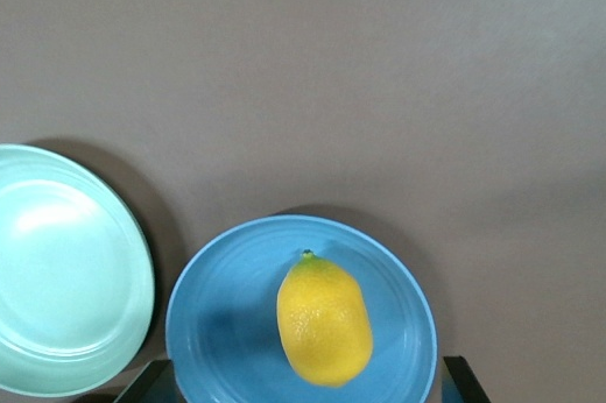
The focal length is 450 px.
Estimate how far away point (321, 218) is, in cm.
29.7
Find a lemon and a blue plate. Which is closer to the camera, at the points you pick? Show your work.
Lemon: pixel (325, 318), depth ≈ 27.3 cm
Blue plate: pixel (220, 326), depth ≈ 33.4 cm
Comparison: 27.3 < 33.4
Closer: lemon
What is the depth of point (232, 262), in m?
0.323
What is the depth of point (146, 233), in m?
0.339
